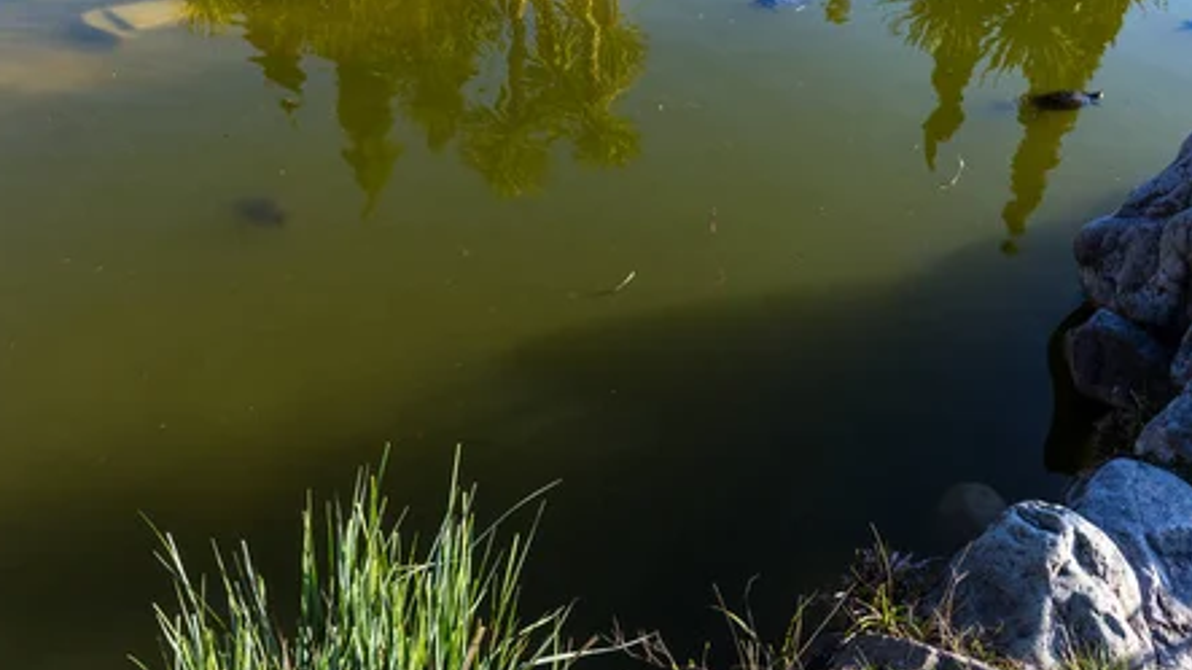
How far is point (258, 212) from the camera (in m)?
5.244
